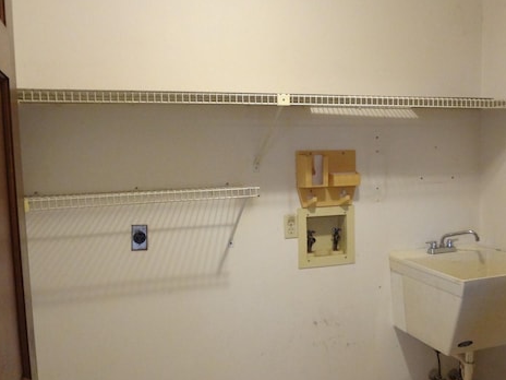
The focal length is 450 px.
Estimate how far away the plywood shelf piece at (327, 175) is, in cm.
218.0
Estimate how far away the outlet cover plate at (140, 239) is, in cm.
195.2
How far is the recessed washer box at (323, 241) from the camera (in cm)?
227.7
